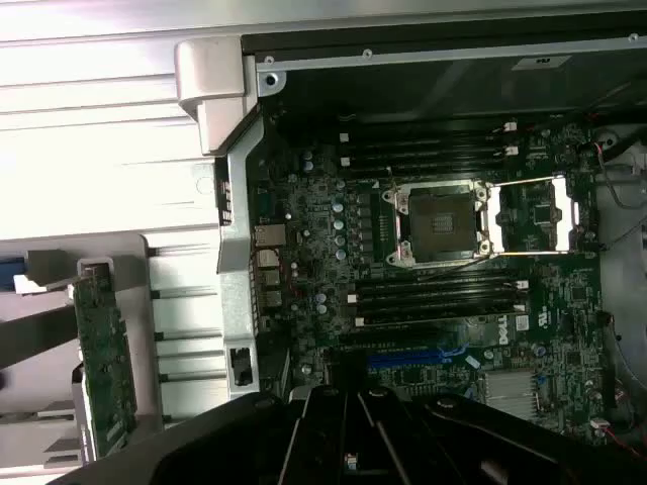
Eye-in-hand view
1. How much depth separates the spot at pixel [86, 348] from the spot at pixel [47, 464] (mm)?
57 millimetres
2. what's the real distance the spot at pixel [490, 279] to the spot at pixel [152, 455]
Use mm.
332 millimetres
3. closer one? the spot at pixel [620, 382] / the spot at pixel [623, 50]
The spot at pixel [623, 50]
4. Give the depth of the spot at pixel [53, 385] relative to the camera. Use mm.
367 millimetres
5. Do you think the spot at pixel [152, 455] or the spot at pixel [490, 279] is closer to the camera?
The spot at pixel [152, 455]
6. What's the 3D distance the spot at pixel [53, 385] to the spot at pixel [86, 348] (mm)?
121 millimetres
7. Checking: how far is the spot at pixel [623, 50] from the spot at pixel [47, 464] (mm)?
519 millimetres
